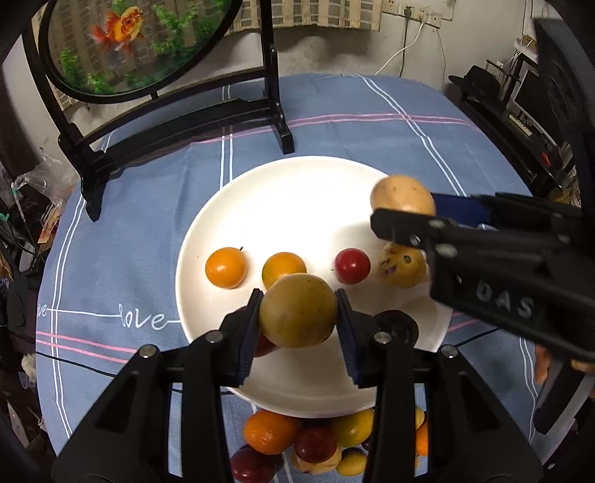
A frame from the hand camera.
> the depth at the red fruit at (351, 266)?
18.6 cm
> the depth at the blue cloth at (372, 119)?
32.9 cm
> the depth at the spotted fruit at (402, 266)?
17.8 cm
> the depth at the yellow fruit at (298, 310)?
9.2 cm
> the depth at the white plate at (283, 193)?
24.8 cm
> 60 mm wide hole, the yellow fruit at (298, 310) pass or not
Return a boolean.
true
